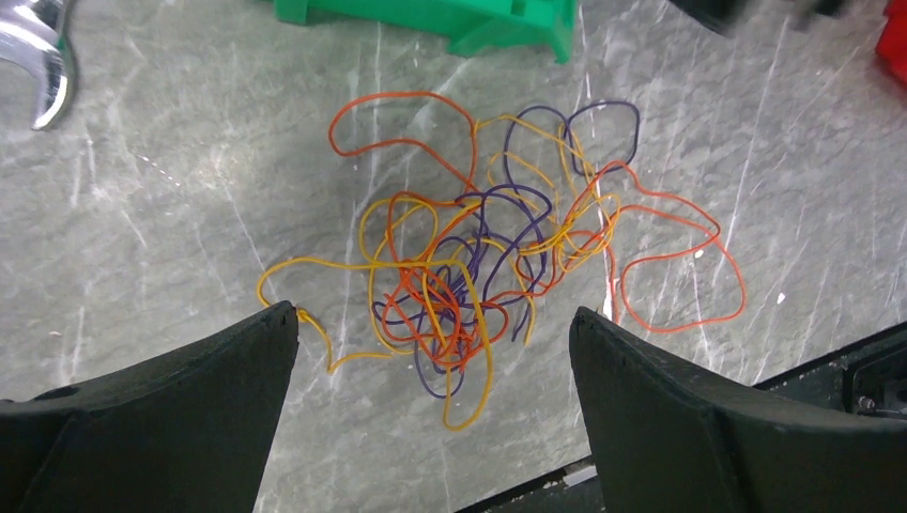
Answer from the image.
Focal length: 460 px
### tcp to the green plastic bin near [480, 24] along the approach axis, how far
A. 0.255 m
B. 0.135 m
B

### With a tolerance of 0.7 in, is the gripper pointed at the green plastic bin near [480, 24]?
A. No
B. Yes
A

